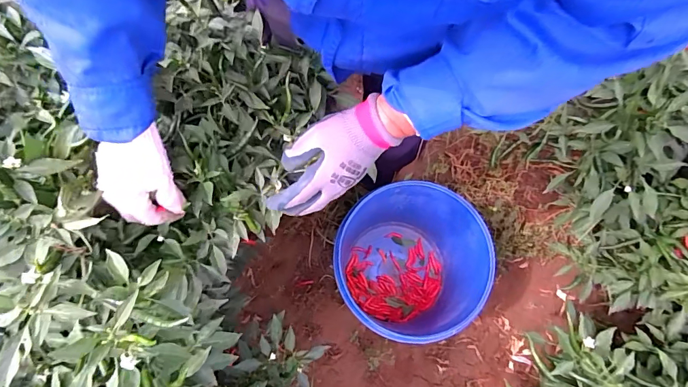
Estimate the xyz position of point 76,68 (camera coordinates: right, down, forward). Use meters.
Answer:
(-0.247, -0.116, 0.383)

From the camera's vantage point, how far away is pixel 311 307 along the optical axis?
3.707 ft

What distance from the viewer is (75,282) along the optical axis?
37.8cm

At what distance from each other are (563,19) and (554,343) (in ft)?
3.11

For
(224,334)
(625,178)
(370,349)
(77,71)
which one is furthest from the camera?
(370,349)

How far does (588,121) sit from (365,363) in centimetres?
79.5

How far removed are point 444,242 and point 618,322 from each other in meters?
0.42

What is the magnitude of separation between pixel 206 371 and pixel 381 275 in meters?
0.75

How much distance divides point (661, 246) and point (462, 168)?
0.60 m

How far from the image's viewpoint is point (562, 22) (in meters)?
0.32

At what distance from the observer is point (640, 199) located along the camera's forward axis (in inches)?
25.10

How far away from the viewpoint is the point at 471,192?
1173 millimetres

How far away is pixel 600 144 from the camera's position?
2.114 feet

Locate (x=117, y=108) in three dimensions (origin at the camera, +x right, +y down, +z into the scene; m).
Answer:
(-0.228, -0.086, 0.420)

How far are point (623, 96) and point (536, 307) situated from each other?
651 millimetres

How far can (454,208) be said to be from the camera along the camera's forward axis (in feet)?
2.92

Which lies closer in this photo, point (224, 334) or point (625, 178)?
point (224, 334)

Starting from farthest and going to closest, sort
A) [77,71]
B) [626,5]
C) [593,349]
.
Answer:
[593,349]
[77,71]
[626,5]

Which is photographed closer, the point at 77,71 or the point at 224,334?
the point at 77,71

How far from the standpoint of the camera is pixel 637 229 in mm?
691

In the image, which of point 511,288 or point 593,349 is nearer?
point 593,349

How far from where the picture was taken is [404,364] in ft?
3.61

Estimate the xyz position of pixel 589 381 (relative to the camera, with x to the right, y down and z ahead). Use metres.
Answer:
(0.323, 0.249, 0.547)
